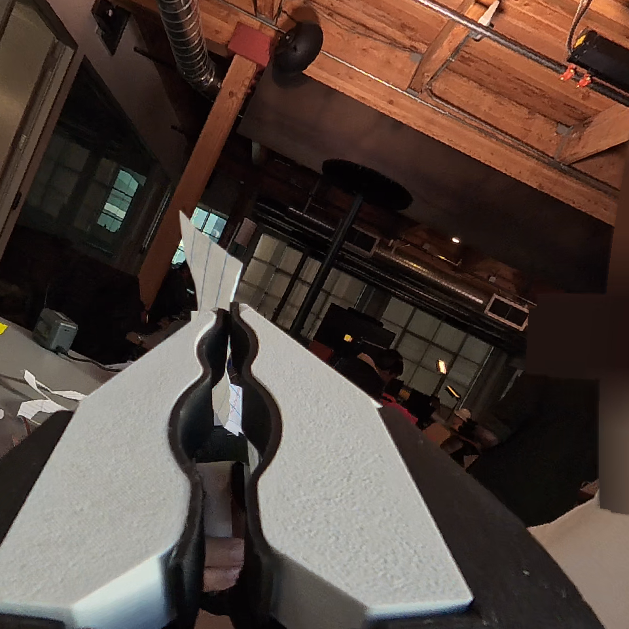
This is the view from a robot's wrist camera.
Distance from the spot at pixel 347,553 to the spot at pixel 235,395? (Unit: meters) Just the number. 0.10
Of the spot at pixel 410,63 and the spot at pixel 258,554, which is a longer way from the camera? spot at pixel 410,63
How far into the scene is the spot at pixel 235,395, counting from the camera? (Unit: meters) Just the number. 0.17
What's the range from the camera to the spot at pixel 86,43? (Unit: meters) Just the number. 4.20
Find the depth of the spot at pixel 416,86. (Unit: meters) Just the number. 4.28
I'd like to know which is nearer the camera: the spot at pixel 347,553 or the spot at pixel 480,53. spot at pixel 347,553
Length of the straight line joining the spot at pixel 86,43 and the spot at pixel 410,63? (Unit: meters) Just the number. 2.56
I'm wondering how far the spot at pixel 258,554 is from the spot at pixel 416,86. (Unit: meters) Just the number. 4.59
